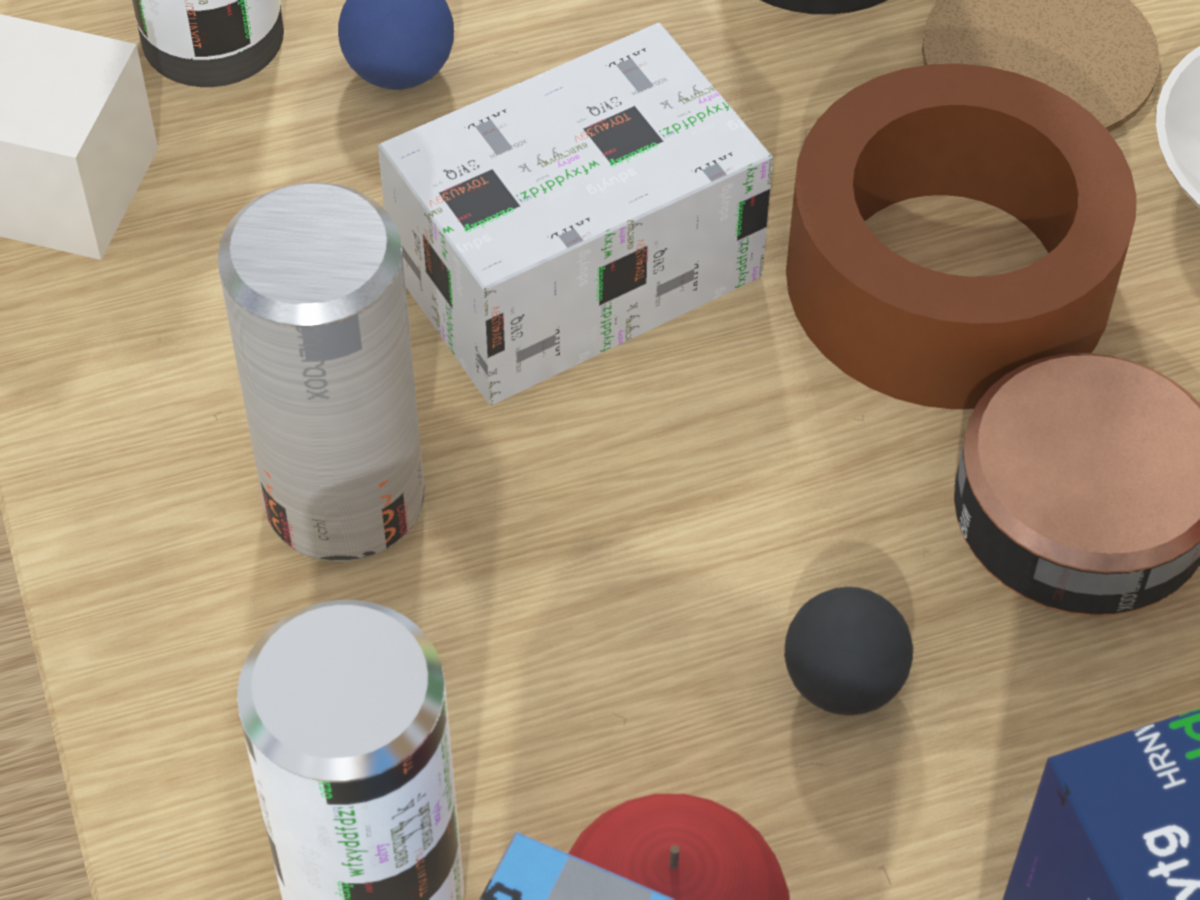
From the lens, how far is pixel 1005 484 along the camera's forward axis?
0.799 m

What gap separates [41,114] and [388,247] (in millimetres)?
195

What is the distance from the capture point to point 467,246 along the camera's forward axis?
2.675 feet

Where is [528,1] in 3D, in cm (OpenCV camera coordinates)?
(-2.7, -17.2, 96.8)

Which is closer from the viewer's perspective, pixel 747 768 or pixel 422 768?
pixel 422 768

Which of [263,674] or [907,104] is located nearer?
[263,674]

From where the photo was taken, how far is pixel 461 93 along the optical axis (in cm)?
94.1

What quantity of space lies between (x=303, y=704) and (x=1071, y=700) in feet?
0.893

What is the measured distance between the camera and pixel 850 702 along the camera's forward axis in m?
0.768

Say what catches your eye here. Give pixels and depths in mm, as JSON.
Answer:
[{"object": "ball", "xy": [396, 40], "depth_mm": 909}]

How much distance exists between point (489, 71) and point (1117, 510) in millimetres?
302

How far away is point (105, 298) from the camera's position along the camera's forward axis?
34.84 inches

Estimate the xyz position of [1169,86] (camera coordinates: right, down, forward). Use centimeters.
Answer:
(20.5, -13.1, 90.9)

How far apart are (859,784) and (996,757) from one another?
0.044 meters

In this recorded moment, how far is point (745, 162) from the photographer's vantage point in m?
0.836

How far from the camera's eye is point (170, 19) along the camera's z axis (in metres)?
0.915

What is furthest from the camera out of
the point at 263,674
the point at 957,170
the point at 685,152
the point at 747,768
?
the point at 957,170

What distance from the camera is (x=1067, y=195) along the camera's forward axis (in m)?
0.867
